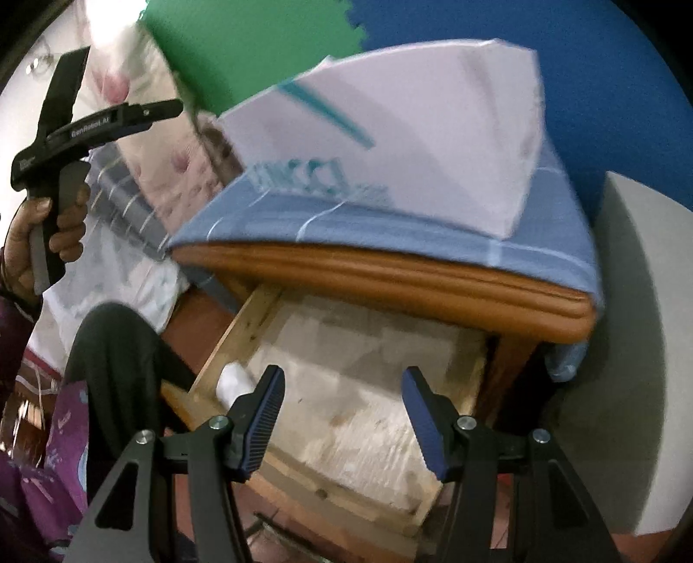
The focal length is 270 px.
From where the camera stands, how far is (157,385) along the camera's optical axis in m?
0.275

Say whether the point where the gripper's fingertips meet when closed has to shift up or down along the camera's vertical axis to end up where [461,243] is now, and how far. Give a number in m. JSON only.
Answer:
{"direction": "up", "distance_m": 0.068}

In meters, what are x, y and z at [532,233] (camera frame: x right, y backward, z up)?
(0.118, -0.130, 0.040)

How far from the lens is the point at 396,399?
32.2 centimetres

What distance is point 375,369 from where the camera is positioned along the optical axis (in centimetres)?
35.8

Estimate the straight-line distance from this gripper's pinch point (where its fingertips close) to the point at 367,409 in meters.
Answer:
0.227

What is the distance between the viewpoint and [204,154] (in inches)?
24.45

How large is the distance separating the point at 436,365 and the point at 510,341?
0.151m

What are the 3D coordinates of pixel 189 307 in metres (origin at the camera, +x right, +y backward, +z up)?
(-0.713, -1.109, -0.039)

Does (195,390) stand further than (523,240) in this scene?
Yes

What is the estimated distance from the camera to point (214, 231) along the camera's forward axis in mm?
247

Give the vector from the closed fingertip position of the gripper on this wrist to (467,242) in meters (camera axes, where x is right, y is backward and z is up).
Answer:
(0.071, -0.009, 0.069)

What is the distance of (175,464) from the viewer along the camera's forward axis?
2.45 inches

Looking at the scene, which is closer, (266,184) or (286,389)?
(266,184)

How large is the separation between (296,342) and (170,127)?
2.424 feet

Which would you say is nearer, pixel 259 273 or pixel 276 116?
pixel 276 116

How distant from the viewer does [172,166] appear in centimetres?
61.9

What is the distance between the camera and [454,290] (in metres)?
0.138

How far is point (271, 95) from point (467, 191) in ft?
0.524

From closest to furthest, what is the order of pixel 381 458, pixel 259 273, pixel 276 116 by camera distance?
pixel 276 116
pixel 259 273
pixel 381 458

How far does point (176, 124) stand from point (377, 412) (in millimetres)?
885

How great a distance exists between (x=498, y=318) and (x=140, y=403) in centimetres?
37.4

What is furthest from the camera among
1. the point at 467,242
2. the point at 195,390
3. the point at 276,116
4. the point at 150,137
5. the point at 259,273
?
the point at 150,137

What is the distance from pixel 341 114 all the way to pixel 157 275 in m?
1.202

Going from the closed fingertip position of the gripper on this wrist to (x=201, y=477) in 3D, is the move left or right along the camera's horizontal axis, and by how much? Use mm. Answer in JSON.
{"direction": "left", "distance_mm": 39}

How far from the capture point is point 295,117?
0.165m

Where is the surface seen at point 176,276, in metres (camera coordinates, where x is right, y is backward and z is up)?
(-0.756, -1.045, 0.103)
